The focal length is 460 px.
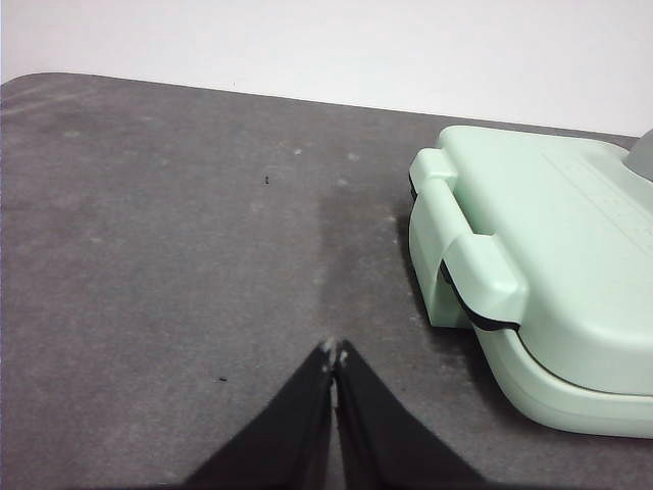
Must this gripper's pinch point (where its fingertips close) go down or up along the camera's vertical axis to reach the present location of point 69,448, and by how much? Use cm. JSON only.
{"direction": "down", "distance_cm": 6.1}

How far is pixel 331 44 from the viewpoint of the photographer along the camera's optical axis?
645 mm

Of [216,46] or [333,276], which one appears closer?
[333,276]

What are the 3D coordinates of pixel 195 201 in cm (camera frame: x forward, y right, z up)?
(39.9, -11.9, 3.8)

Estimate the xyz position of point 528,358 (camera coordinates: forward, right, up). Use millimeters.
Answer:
(214, 89, -52)

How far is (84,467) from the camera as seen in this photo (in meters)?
0.20

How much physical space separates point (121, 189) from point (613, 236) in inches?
14.53

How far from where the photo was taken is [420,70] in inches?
26.52

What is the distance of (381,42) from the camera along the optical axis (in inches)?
25.51

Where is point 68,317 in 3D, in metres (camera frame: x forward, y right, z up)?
(0.272, -0.155, -0.042)

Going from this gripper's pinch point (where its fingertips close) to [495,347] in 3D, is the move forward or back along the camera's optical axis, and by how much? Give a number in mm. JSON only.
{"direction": "forward", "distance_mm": 116}

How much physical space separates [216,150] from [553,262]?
370mm

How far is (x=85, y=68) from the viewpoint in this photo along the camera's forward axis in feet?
2.11

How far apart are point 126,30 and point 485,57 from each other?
1.628ft

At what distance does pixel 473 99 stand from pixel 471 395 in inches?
21.75

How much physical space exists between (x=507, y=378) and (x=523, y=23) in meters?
0.59

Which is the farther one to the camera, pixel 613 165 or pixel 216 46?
pixel 216 46

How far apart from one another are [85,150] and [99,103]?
0.14 m

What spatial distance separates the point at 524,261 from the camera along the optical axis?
0.23 metres

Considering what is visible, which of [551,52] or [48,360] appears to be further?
[551,52]

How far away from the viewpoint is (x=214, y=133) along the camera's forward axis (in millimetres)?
533

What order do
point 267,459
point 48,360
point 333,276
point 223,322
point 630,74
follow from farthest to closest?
point 630,74
point 333,276
point 223,322
point 48,360
point 267,459

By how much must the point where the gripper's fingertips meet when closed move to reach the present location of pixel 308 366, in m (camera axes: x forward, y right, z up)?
(-0.021, -0.007, 0.003)

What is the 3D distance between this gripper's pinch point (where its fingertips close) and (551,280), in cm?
13.6

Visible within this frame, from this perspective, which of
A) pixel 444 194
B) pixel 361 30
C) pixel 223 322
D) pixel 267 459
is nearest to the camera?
pixel 267 459

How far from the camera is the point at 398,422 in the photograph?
0.08 metres

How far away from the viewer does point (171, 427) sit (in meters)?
0.22
